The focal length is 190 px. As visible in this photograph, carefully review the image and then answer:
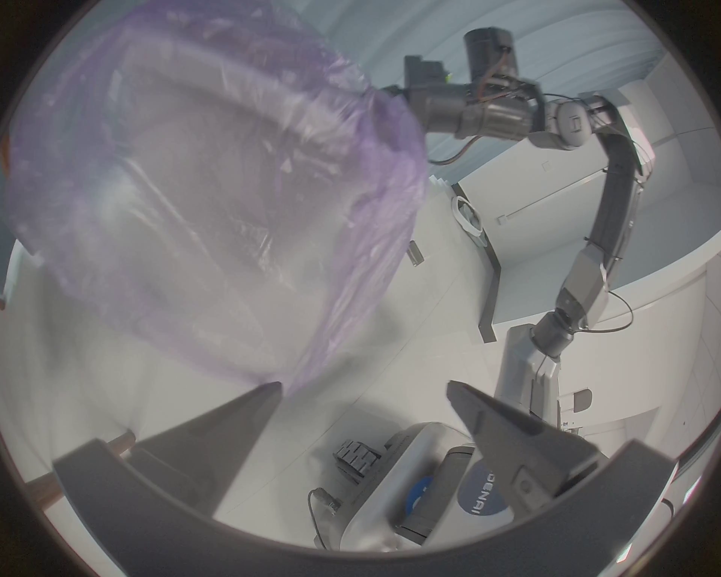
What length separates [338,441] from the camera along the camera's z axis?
1.376 ft

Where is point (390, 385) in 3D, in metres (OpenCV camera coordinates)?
(0.095, 0.303, 0.574)

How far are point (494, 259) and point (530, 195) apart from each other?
0.758 m

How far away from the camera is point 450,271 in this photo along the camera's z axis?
1.105 m

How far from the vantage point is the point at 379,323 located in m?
0.626

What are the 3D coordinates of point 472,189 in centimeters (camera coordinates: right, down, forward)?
(116.5, -103.3, 170.5)

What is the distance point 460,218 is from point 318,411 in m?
1.716

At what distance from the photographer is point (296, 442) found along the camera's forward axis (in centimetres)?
36.5

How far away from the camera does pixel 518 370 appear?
0.277 m

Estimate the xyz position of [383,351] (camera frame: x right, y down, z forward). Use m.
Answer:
(0.073, 0.196, 0.599)

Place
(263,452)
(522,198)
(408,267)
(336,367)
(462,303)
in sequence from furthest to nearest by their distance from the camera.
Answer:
(522,198), (462,303), (408,267), (336,367), (263,452)

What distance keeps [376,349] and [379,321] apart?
0.304ft

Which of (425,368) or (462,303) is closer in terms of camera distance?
(425,368)

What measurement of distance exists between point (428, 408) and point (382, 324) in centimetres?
38.5

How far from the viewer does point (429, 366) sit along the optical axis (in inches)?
28.46

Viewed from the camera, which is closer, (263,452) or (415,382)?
(263,452)

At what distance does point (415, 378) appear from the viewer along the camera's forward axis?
65.6cm

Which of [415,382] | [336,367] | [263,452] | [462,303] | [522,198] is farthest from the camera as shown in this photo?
[522,198]

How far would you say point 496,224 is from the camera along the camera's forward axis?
170.9 cm

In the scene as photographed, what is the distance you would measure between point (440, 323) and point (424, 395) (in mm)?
340

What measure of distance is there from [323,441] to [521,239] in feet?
7.461

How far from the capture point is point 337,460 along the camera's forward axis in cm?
39.0

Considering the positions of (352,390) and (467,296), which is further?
(467,296)
